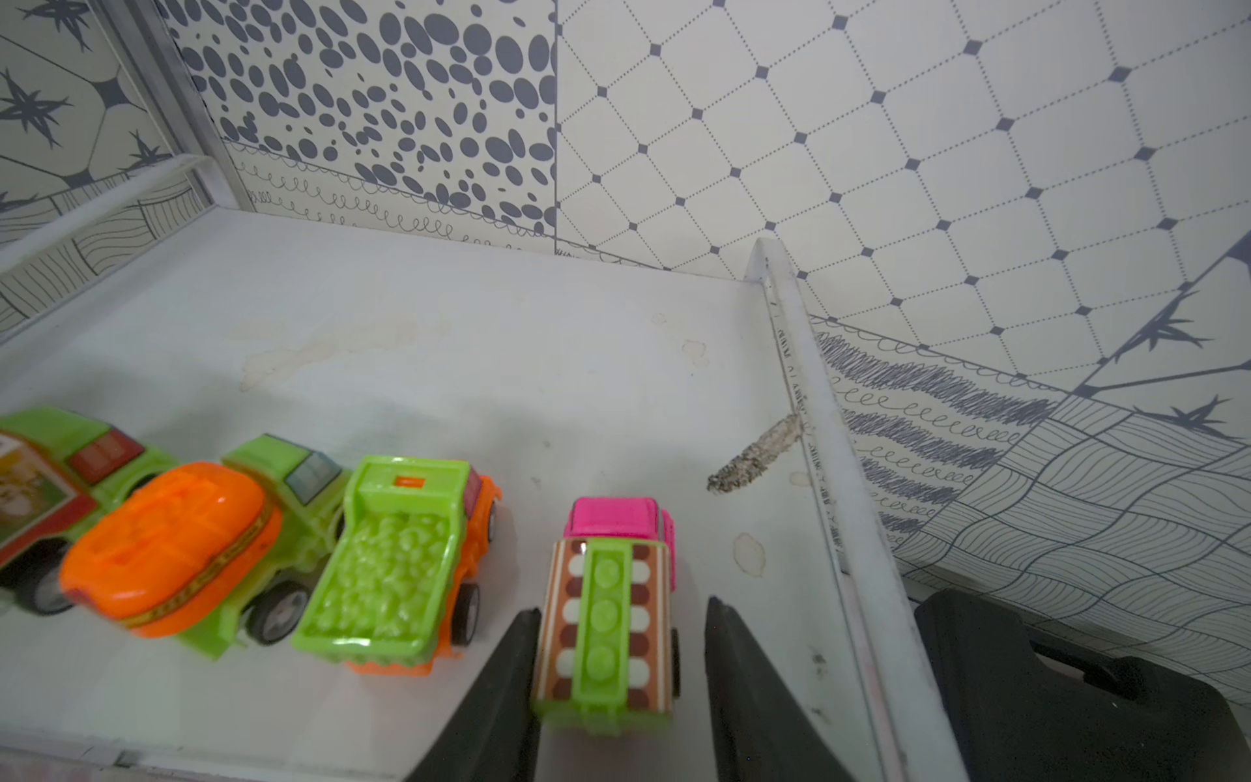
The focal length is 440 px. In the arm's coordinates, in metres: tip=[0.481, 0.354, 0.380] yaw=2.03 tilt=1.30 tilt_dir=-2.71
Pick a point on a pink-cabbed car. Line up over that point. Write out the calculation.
Pink-cabbed car: pixel (612, 609)
Where the gripper would land: (622, 632)
Gap right in the image ≈ -0.004 m
Gap up in the image ≈ -0.001 m
Image right, in the arm's axes = (cos(yaw), sin(yaw)) = (cos(2.03), sin(2.03)) = (-0.443, 0.896)
Image up, in the arm's axes = (-sin(yaw), cos(yaw)) = (-0.896, -0.443)
Move = gap right * image right + gap up * image up = -0.004 * (-0.443, 0.896) + (-0.001) * (-0.896, -0.443) = (0.003, -0.003) m
New position = tip + move = (0.481, 0.354) + (0.003, -0.003) = (0.484, 0.351) m
Distance to move = sqrt(0.003^2 + (-0.003)^2) = 0.004 m
Lined up before moving (within 0.02 m)? 0.004 < 0.02, so yes
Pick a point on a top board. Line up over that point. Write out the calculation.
Top board: pixel (475, 352)
Where the gripper would land: (622, 632)
Gap right in the image ≈ -0.058 m
Gap up in the image ≈ 0.101 m
Image right, in the arm's axes = (cos(yaw), sin(yaw)) = (cos(2.03), sin(2.03)) = (-0.443, 0.896)
Image up, in the arm's axes = (-sin(yaw), cos(yaw)) = (-0.896, -0.443)
Move = gap right * image right + gap up * image up = -0.058 * (-0.443, 0.896) + 0.101 * (-0.896, -0.443) = (-0.065, -0.097) m
New position = tip + move = (0.481, 0.354) + (-0.065, -0.097) = (0.416, 0.257) m
Distance to move = sqrt((-0.065)^2 + (-0.097)^2) = 0.117 m
Lined up before moving (within 0.02 m)? 0.117 >= 0.02, so no
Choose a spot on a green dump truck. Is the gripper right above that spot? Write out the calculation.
Green dump truck: pixel (398, 563)
Where the gripper would land: (622, 632)
Gap right in the image ≈ -0.048 m
Gap up in the image ≈ 0.007 m
Image right, in the arm's axes = (cos(yaw), sin(yaw)) = (cos(2.03), sin(2.03)) = (-0.443, 0.896)
Image up, in the arm's axes = (-sin(yaw), cos(yaw)) = (-0.896, -0.443)
Move = gap right * image right + gap up * image up = -0.048 * (-0.443, 0.896) + 0.007 * (-0.896, -0.443) = (0.015, -0.046) m
New position = tip + move = (0.481, 0.354) + (0.015, -0.046) = (0.496, 0.308) m
Distance to move = sqrt(0.015^2 + (-0.046)^2) = 0.048 m
Lined up (within 0.02 m)? 0.048 >= 0.02, so no
